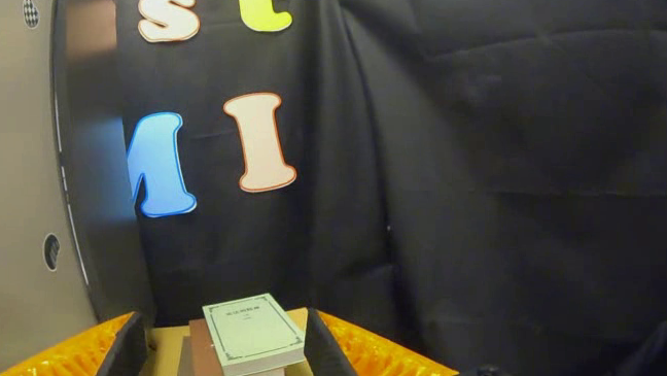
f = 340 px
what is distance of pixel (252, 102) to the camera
Maybe 0.264 meters.
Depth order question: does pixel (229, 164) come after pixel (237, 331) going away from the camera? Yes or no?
Yes.
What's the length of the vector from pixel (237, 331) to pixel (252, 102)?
Roughly 0.203 meters in a straight line.
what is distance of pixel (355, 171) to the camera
I'd estimate 0.293 meters.
